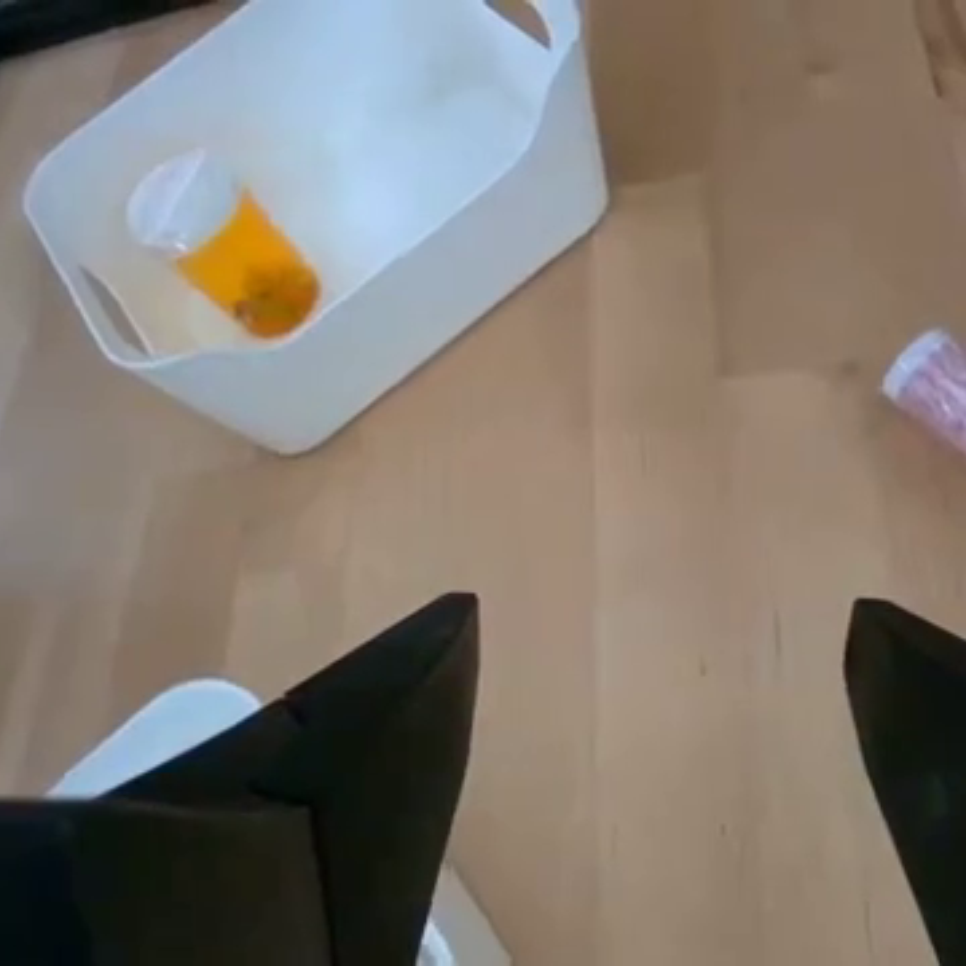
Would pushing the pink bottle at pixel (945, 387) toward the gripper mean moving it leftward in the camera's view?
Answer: yes
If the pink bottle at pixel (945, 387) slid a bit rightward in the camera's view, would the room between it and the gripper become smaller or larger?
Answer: larger
